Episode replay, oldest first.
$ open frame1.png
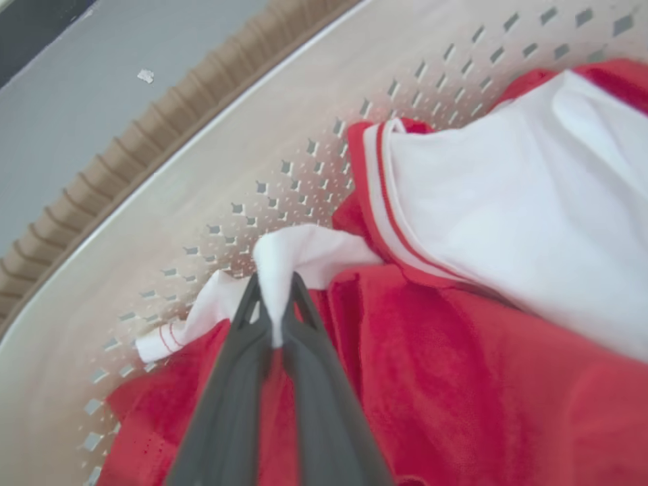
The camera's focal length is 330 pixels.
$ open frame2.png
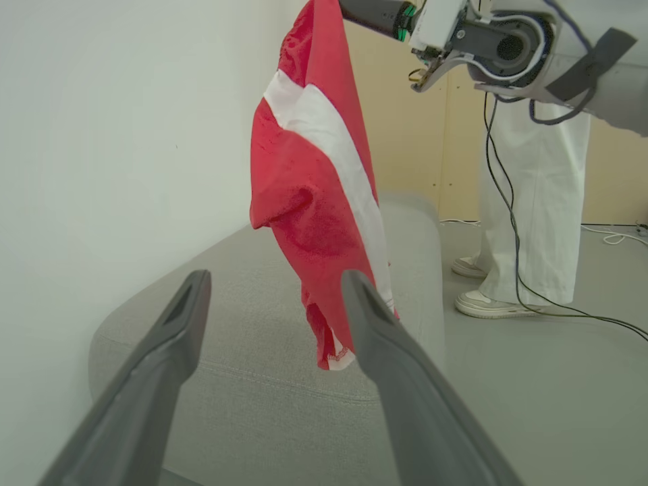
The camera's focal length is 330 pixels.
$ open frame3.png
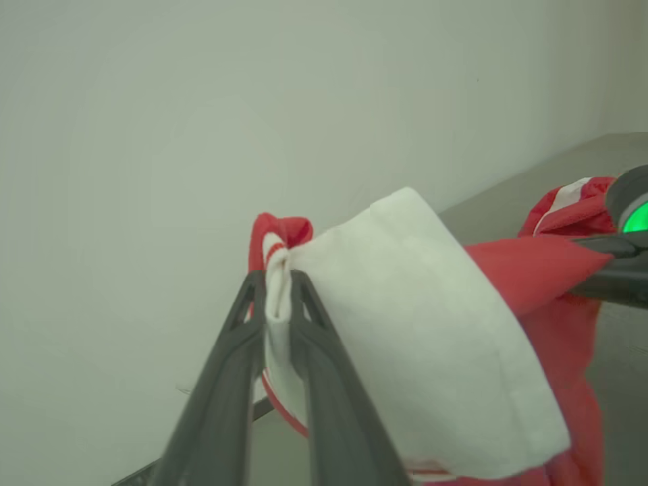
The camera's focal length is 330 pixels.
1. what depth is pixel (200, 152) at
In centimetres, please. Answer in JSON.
{"value_cm": 48}
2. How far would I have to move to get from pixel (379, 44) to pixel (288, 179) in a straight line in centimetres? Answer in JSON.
{"value_cm": 29}
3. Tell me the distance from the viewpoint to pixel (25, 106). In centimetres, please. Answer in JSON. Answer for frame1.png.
{"value_cm": 26}
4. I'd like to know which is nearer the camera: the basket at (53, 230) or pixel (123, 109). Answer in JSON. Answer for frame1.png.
{"value": "basket at (53, 230)"}
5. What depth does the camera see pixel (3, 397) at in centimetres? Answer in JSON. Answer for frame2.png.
{"value_cm": 41}
